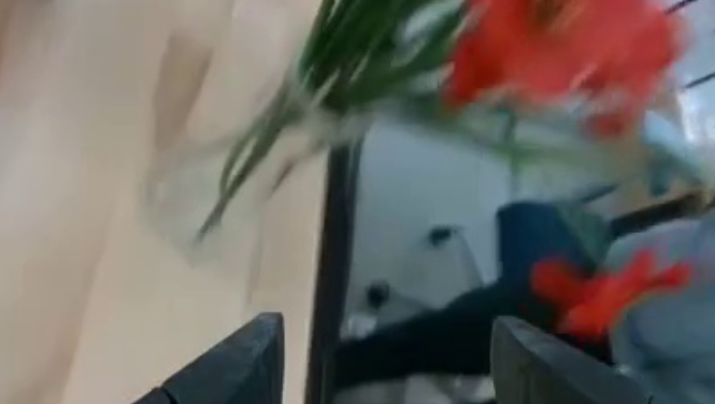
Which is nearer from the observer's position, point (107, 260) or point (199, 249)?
point (107, 260)

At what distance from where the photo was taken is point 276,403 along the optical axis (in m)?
0.09

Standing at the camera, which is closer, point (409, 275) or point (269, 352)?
point (269, 352)

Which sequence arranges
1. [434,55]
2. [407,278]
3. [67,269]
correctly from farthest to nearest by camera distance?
[407,278] → [67,269] → [434,55]

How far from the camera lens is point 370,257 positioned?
162.1cm

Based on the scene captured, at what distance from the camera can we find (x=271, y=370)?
0.09 meters

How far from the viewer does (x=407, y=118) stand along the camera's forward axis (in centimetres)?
20.7

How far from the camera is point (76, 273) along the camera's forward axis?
289 mm

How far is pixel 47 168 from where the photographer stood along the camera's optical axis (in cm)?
29.7

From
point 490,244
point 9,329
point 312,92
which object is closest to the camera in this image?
point 312,92

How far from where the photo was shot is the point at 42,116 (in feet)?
1.00

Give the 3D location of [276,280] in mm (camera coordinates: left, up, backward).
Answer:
(52, -50, -370)

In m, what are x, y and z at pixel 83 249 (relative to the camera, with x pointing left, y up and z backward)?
(0.141, -0.025, -0.295)

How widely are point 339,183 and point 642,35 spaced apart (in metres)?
0.30

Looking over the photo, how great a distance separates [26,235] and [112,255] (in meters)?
0.04

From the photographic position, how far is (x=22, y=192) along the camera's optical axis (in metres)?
0.28

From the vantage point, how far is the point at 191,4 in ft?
1.31

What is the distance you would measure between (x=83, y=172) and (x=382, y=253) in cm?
137.5

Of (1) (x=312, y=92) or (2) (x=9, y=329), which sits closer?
(1) (x=312, y=92)

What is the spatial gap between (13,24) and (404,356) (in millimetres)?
974

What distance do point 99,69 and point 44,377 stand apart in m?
0.17

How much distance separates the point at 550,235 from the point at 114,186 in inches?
43.97

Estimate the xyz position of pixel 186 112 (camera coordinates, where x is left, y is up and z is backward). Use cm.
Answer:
(10.7, 5.5, -36.7)
